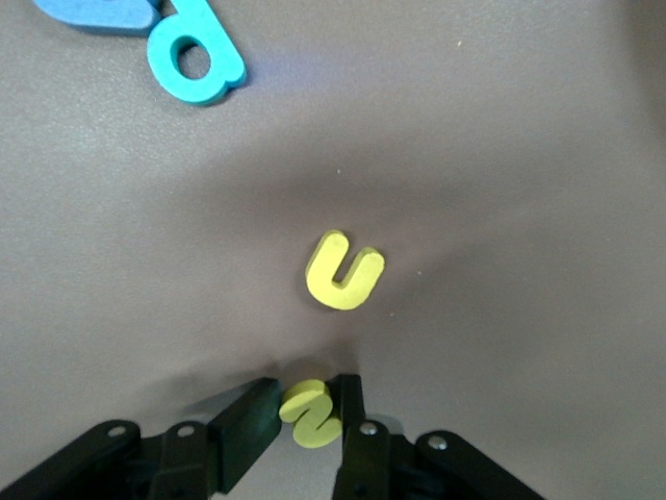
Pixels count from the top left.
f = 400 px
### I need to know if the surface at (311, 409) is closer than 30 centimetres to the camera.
Yes

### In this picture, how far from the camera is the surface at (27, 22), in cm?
11.7

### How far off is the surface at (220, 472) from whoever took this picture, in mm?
92

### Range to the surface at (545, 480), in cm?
18.2

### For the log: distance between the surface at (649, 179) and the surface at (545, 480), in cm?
13.8

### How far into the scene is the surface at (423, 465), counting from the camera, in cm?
10.6

